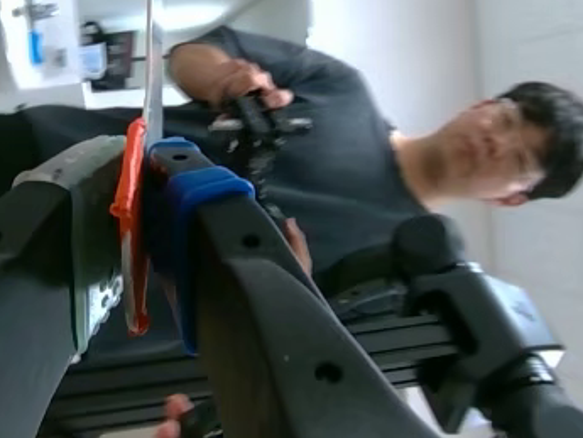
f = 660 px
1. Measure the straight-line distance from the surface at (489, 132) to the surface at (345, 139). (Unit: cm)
Approximately 20 centimetres.
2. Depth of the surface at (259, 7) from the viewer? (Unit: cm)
The camera is 313 centimetres from the surface at (259, 7).
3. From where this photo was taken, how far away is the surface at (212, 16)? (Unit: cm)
That's 322 centimetres.
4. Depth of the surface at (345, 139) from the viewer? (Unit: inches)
It's roughly 40 inches from the lens.
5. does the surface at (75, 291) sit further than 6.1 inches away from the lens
no
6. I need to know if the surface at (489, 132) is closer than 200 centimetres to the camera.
yes
